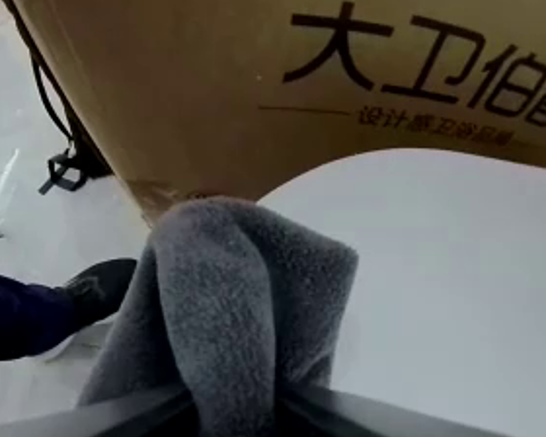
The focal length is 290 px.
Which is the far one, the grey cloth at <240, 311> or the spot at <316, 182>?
the spot at <316, 182>
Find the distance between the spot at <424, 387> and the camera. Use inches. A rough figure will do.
5 in
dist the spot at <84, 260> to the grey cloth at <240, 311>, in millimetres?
573 mm
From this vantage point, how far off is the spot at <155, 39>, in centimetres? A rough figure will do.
20 cm
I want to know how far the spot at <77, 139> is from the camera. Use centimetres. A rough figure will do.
52 cm
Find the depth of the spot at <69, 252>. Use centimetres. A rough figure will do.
53 cm
